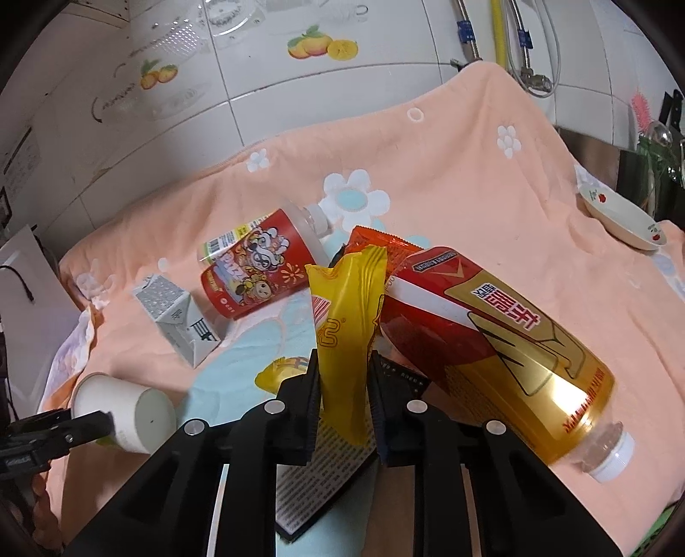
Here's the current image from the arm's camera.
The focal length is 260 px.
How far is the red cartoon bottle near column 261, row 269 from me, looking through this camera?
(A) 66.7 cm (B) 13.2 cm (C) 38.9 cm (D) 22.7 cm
D
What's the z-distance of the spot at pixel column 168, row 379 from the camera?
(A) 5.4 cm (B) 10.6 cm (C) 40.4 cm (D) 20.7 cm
D
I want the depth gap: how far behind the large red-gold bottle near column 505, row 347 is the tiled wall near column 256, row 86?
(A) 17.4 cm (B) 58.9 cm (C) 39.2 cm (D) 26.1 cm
A
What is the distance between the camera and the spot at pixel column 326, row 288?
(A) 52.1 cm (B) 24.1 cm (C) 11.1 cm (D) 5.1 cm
C
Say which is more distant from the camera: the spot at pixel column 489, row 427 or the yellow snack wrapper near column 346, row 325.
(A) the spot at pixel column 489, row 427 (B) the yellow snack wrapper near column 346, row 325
B
